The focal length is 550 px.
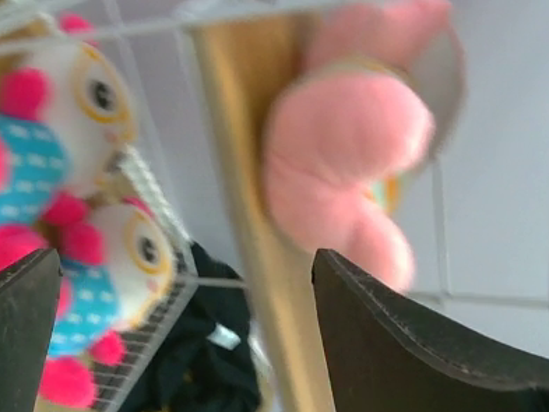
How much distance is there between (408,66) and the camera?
266 mm

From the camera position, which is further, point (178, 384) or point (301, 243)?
point (178, 384)

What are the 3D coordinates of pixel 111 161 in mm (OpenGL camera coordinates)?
(-127, 35, -412)

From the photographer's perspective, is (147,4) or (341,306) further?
(147,4)

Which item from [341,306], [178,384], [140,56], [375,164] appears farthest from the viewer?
[178,384]

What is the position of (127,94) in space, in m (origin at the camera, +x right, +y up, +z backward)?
(-0.116, 0.088, -0.419)

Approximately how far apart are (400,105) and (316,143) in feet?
0.120

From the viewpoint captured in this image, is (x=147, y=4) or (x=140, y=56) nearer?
(x=147, y=4)

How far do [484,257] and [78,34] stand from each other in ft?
1.610

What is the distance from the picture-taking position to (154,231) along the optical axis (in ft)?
1.583

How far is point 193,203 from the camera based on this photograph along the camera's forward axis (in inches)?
26.32

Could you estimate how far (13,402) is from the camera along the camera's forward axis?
110 millimetres

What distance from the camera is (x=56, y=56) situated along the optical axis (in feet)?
1.170

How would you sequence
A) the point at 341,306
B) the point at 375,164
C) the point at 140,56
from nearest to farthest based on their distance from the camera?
the point at 341,306, the point at 375,164, the point at 140,56

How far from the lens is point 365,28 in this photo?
266 millimetres

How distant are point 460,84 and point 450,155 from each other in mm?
246

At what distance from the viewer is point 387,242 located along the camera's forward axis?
239mm

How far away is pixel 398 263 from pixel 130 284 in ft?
0.864

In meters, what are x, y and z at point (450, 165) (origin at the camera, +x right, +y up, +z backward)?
(0.163, 0.038, -0.535)

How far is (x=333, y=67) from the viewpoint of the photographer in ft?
0.798

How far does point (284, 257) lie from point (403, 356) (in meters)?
0.201

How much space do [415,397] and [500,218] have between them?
54.0cm

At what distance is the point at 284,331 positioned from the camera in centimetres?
29.2
